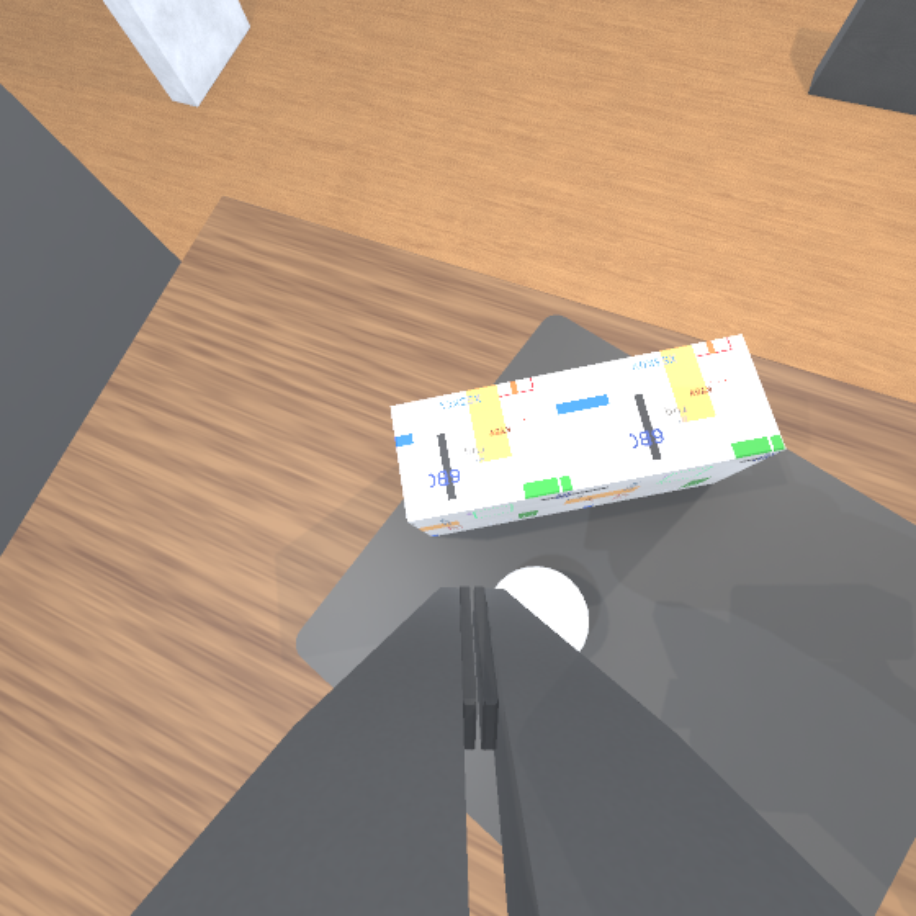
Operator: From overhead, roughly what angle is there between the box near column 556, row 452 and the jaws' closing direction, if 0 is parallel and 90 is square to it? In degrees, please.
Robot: 11
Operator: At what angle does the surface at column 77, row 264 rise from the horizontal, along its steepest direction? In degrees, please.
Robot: 90
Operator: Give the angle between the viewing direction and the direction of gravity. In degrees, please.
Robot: 16
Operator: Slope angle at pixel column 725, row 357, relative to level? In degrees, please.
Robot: 0
